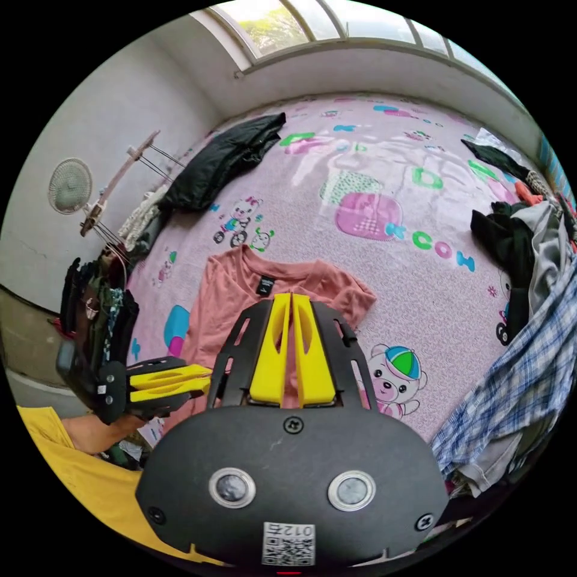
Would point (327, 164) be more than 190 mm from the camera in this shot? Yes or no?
Yes.
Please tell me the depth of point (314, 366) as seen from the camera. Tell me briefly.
About 69 mm from the camera.
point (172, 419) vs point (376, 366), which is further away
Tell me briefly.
Probably point (172, 419).
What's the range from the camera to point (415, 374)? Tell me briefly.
Roughly 169 mm from the viewpoint.
